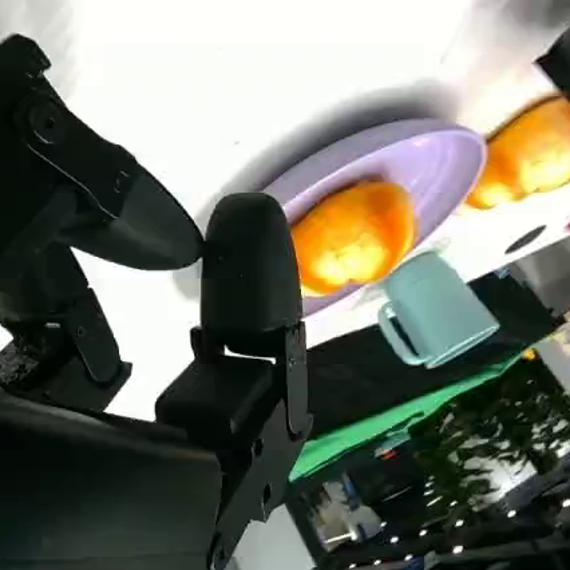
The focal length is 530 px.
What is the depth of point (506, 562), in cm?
381.3
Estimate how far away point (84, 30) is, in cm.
15.7
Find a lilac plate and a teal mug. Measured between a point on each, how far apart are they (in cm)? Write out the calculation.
Lilac plate: pixel (432, 157), depth ≈ 31.9 cm
Teal mug: pixel (443, 320), depth ≈ 48.6 cm
Gap in the image plane ≈ 12.3 cm
Depth gap = 48.6 − 31.9 = 16.7 cm
Distance = √(gap in the image plane² + depth gap²) = √(12.3² + 16.7²) = 20.7 cm
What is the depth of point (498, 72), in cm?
28.4
